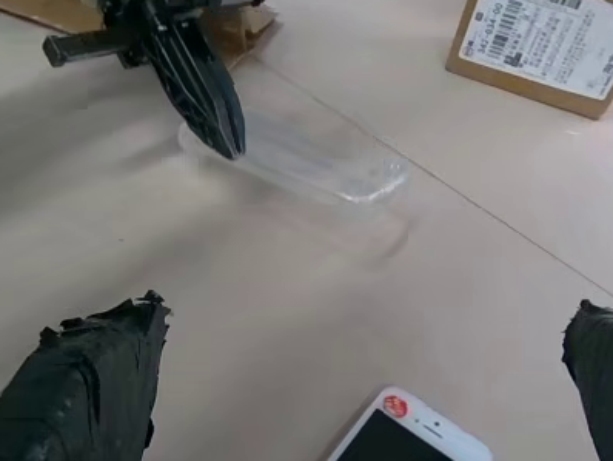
What's the camera's distance to the spot at pixel (x=581, y=190)? Report lengths in millimetres. Roughly is fine.
=> 414
Calculate the distance from the spot at pixel (x=536, y=113) to the spot at pixel (x=581, y=190). Report lengths in millimetres. Roughly is fine.
=> 100
I need to know which is nearer the camera, the spot at pixel (x=367, y=344) or the spot at pixel (x=117, y=330).
=> spot at pixel (x=117, y=330)
what's the real distance the spot at pixel (x=117, y=330) to the spot at pixel (x=251, y=156)
Report lengths in millimetres. Roughly is fine.
=> 291
For this image, determine the depth of the spot at pixel (x=581, y=108). Report lengths in millimetres. Roughly is fine.
=> 490
